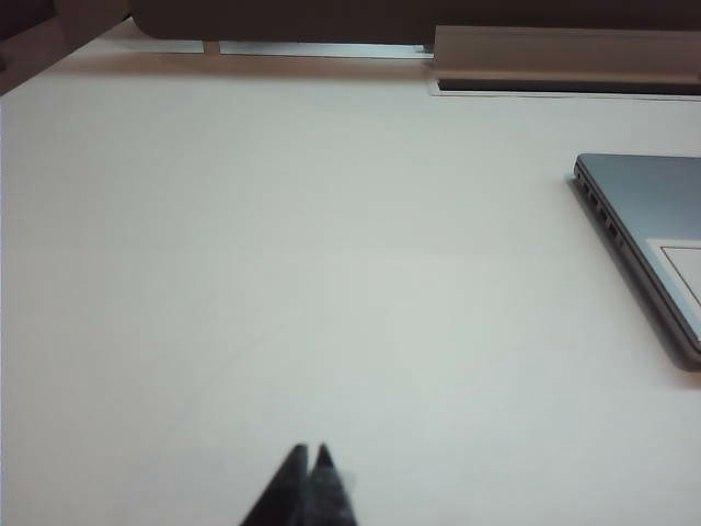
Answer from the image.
1. what depth is the laptop located at (657, 220) at
Tell me briefly.
From where the picture was taken, the laptop located at (657, 220) is about 35.3 centimeters away.
2. Check: the laptop located at (657, 220) lies to the left of the end effector? Yes or no?
no
